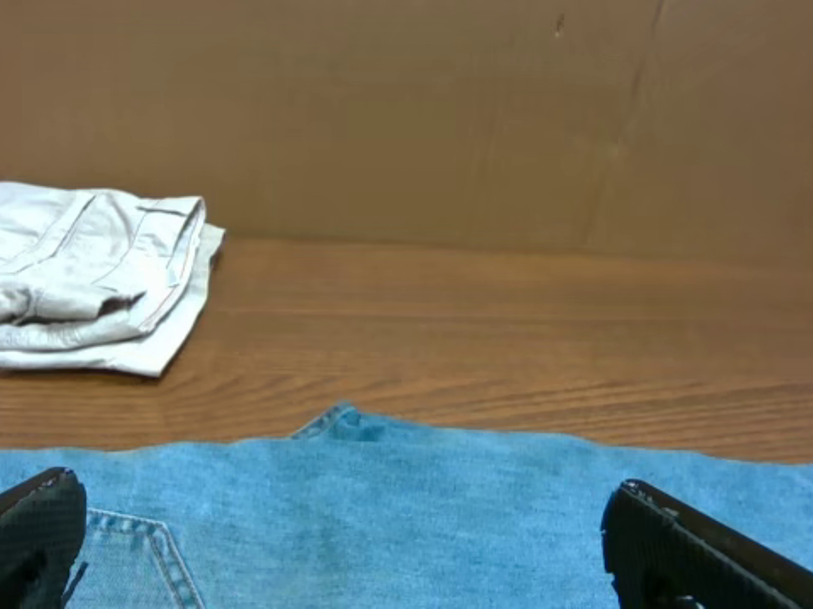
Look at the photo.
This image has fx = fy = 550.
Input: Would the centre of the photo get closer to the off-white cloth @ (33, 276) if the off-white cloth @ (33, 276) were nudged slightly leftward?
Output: No.
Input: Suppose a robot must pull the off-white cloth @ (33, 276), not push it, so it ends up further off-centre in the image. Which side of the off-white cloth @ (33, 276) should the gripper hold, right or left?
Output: Left.
